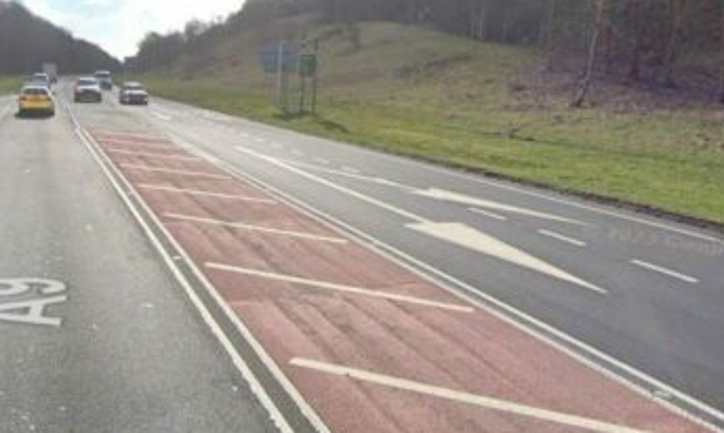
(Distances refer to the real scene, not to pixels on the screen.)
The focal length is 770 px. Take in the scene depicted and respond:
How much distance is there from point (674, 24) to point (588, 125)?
17446 millimetres

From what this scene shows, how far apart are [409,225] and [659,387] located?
744cm

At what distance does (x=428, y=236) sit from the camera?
1234cm

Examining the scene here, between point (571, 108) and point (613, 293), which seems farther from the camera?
point (571, 108)

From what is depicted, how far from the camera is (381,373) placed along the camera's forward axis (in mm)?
6358

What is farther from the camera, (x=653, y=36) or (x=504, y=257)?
(x=653, y=36)

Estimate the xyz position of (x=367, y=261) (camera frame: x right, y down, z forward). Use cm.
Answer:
(9, 62, 1054)

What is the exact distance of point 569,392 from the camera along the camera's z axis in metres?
5.98

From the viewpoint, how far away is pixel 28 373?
6.44 m

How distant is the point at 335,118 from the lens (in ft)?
134

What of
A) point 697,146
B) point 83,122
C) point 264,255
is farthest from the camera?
point 83,122

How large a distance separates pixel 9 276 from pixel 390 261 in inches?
178

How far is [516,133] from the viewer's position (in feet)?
105

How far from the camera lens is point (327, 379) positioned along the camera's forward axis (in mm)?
6258

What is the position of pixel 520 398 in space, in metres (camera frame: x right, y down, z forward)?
(1.23, 1.41, 5.85)

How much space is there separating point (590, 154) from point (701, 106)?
52.5 feet

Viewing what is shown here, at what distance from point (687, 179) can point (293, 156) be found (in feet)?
38.6

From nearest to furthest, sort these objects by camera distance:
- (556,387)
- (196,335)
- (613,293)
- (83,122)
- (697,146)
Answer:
(556,387) → (196,335) → (613,293) → (697,146) → (83,122)

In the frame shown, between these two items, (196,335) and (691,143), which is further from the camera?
(691,143)

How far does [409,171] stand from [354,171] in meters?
1.48

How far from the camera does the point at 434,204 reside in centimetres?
1548

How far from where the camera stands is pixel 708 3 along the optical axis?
39990 mm

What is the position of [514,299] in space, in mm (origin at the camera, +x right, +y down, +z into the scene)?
(1763, 959, 8745)
